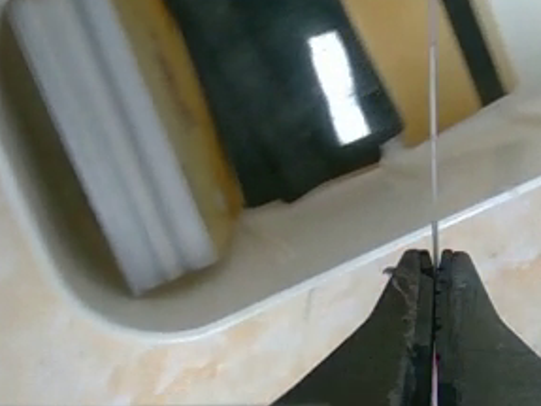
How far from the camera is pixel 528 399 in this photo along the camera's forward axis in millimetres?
82

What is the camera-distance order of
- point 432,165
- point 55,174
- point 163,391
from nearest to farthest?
point 55,174
point 432,165
point 163,391

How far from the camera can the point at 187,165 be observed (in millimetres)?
241

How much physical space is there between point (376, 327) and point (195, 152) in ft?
0.510

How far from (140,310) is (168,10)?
0.098 meters

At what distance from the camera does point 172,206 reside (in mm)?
234

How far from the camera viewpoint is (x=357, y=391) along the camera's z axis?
8.7 centimetres

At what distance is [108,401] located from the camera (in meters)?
0.300

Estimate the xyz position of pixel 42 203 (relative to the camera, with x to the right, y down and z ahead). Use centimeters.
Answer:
(-5.5, 0.0, 22.0)

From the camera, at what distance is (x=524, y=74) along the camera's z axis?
30.8 cm

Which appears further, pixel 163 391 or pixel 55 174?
pixel 163 391

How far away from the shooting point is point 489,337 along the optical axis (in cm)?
10.2

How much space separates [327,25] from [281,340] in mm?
117

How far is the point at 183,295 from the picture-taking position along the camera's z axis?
23.8 centimetres

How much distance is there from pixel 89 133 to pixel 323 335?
0.129 m

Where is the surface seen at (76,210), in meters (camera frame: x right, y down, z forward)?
(-0.050, 0.002, 0.234)

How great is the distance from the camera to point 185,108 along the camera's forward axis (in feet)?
0.852

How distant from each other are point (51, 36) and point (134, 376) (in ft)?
0.429

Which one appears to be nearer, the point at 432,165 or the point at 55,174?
the point at 55,174

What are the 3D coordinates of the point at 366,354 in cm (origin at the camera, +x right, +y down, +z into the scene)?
(1.2, 1.8, 9.9)

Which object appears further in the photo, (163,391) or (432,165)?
(163,391)

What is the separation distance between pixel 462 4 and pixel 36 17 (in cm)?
15.3

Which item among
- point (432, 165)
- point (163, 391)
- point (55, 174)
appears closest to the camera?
point (55, 174)
